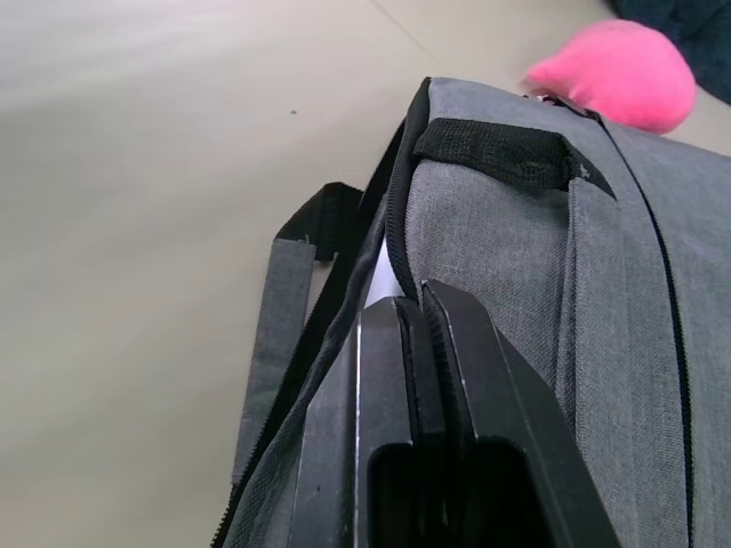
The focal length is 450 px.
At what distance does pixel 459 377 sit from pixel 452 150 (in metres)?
0.089

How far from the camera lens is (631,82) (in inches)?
10.48

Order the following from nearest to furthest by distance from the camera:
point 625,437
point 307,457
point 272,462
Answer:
point 307,457 < point 625,437 < point 272,462

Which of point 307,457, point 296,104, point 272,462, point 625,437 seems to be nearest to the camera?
point 307,457

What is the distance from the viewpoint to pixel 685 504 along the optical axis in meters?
0.099

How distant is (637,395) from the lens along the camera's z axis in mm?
106

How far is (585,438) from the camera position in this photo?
0.088 metres

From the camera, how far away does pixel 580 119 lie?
219mm

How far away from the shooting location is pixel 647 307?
12.6 cm

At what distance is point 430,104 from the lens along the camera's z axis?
0.175 metres

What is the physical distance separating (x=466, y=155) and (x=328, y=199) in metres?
0.081

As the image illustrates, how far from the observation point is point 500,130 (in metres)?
0.138

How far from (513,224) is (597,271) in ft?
0.083

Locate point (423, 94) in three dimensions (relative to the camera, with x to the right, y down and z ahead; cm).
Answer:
(2.4, -7.2, 18.2)

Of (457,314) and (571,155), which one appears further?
(571,155)

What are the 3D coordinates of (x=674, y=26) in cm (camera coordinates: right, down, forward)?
(26.0, -20.5, 37.1)

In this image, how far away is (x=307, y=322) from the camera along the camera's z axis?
0.175 meters

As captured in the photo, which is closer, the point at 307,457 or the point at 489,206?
the point at 307,457

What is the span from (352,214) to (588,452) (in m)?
0.136

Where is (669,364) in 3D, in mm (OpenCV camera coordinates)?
(80, 25, 117)

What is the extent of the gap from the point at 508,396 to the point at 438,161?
0.089 m

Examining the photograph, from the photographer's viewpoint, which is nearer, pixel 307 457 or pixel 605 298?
pixel 307 457

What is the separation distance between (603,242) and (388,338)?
0.085 meters
